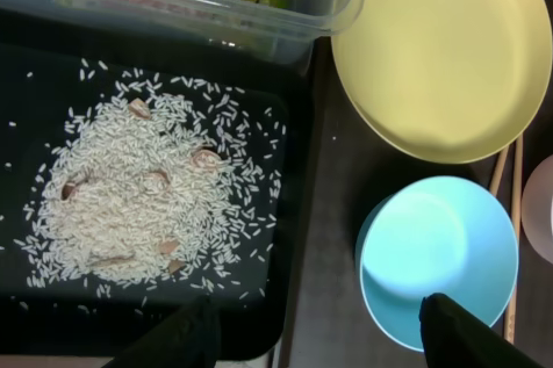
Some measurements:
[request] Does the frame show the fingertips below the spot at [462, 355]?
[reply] No.
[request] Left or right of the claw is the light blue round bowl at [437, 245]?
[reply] From what I can see, right.
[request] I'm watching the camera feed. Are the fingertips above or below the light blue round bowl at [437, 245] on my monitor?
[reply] In the photo, the fingertips are below the light blue round bowl at [437, 245].
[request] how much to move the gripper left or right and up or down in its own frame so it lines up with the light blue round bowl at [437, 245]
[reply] The alignment correction needed for the light blue round bowl at [437, 245] in the gripper's own frame is 9.6 cm to the right and 10.8 cm down.
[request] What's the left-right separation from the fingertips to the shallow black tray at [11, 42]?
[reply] Roughly 18.9 cm to the left for the shallow black tray at [11, 42].
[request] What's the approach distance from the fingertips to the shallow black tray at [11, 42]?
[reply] 17.3 cm in the pointing direction.
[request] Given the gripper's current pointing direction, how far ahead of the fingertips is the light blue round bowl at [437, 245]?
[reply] 17.8 cm forward.
